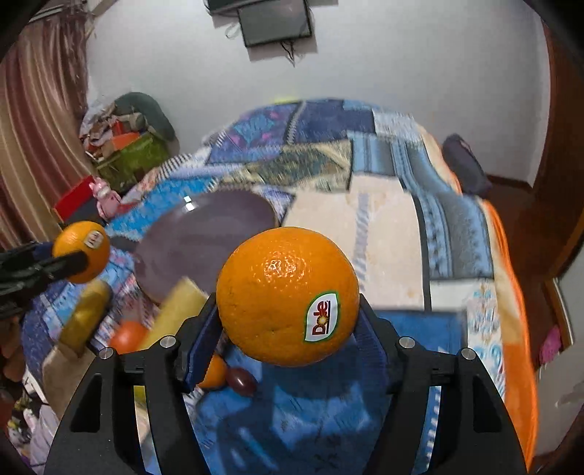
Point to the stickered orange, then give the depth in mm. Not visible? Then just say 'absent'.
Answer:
x=287, y=295, 85 mm
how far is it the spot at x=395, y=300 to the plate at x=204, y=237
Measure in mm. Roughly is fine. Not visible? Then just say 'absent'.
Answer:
235
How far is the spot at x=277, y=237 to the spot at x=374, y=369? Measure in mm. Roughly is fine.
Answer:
68
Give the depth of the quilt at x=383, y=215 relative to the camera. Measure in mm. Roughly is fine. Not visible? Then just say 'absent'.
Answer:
234
